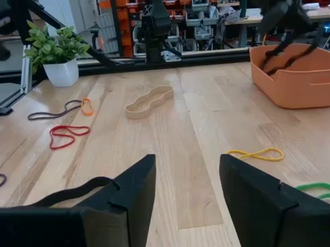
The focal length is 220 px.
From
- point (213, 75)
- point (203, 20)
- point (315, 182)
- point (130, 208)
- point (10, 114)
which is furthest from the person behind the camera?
point (203, 20)

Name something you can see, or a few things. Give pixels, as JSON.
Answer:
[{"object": "band", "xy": [247, 154]}]

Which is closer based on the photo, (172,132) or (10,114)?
(172,132)

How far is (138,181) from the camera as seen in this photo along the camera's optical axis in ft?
0.247

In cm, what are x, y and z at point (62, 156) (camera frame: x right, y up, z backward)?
(-16.0, -5.1, -34.7)

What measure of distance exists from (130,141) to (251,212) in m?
0.304

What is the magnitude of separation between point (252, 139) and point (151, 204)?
0.296 meters

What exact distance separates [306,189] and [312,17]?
94.96 inches

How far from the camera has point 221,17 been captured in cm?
204.0

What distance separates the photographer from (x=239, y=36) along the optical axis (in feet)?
7.833

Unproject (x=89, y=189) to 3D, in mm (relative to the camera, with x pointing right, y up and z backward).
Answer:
(-94, -83, -278)

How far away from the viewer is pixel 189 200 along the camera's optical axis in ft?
0.841

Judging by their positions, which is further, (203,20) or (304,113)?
(203,20)

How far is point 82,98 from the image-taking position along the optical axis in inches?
21.26

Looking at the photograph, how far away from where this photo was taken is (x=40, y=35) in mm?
525

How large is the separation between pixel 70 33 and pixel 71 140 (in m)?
0.331

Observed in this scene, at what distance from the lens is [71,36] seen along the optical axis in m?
0.577

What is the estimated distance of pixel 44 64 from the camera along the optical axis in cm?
57.4
